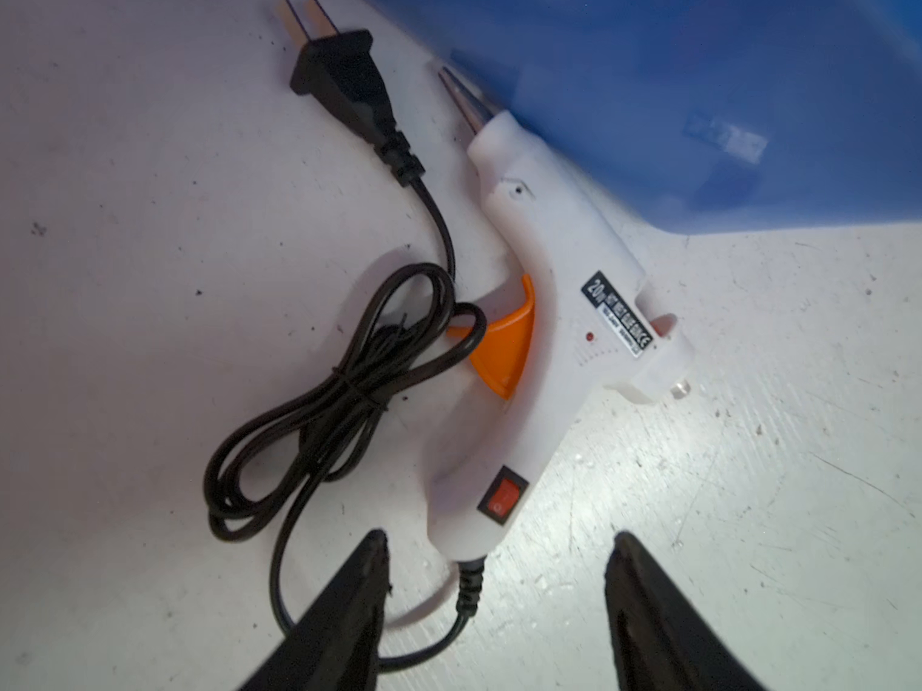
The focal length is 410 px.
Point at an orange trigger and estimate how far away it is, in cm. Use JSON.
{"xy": [501, 354], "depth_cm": 13.8}
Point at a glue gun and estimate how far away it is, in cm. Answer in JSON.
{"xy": [577, 342], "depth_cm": 13.2}
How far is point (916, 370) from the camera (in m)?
0.177
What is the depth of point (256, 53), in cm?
13.4
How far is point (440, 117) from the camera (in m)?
0.144
